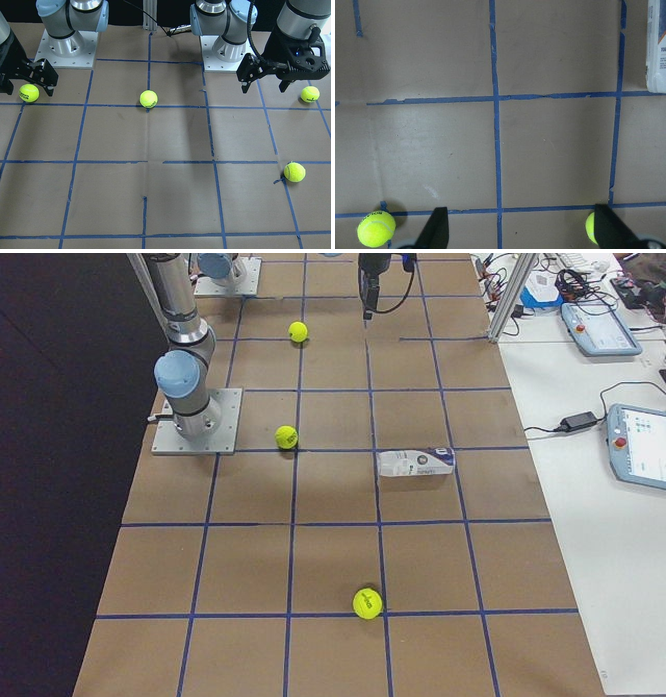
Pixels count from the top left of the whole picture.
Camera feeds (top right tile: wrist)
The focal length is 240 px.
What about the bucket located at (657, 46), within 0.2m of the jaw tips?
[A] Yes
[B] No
B
